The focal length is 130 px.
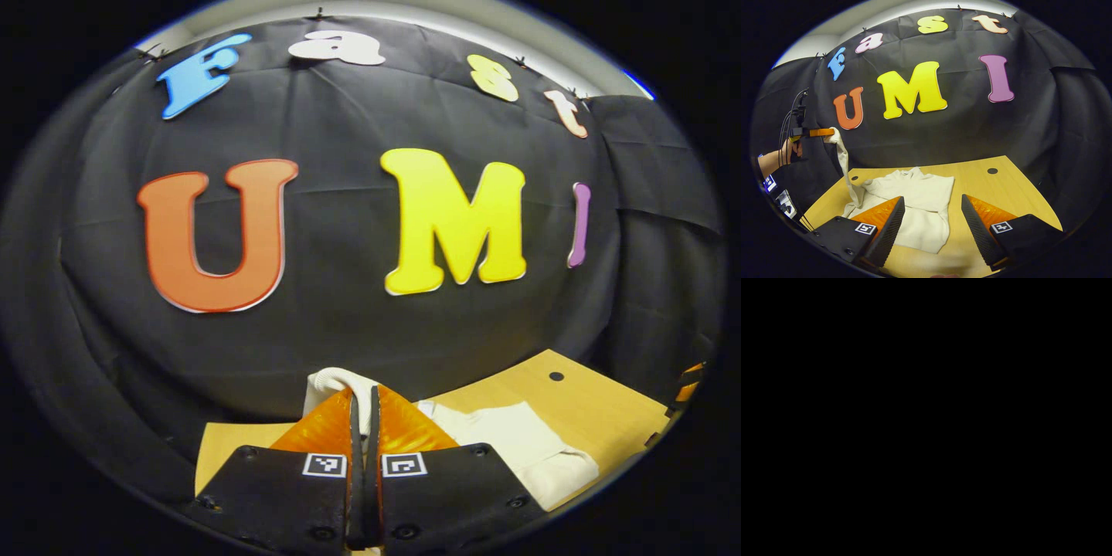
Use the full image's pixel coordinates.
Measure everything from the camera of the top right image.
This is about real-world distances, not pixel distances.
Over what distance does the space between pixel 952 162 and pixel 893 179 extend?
1.207ft

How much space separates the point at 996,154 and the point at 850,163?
1098 mm

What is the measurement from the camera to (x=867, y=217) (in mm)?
86

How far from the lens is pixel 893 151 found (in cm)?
75.7

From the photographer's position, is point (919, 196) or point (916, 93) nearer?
point (919, 196)

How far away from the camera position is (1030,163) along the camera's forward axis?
594mm

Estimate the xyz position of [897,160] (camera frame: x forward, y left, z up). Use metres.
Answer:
(0.780, 0.193, -0.154)

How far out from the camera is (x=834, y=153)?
880 millimetres

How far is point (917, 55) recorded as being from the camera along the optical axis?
0.540 meters

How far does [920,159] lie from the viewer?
29.39 inches

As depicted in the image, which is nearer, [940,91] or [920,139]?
[940,91]

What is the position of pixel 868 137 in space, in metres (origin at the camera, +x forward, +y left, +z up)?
(0.755, 0.381, 0.009)

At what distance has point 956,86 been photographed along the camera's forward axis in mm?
557

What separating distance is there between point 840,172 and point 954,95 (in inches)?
47.03

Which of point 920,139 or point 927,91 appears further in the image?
point 920,139

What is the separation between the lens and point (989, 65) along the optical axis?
0.483 m

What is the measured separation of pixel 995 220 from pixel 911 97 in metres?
0.643

